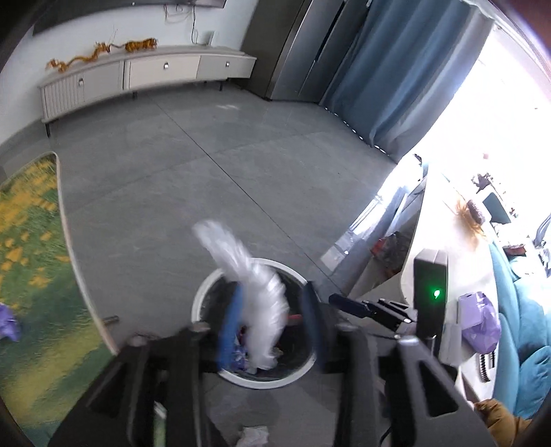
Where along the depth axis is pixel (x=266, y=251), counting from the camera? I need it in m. 0.755 meters
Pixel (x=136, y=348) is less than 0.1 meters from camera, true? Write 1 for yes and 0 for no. 1
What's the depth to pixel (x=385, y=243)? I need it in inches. 28.0 inches
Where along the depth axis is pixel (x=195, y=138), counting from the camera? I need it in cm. 101.6 centimeters
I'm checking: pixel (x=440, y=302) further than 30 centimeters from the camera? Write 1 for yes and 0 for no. 0
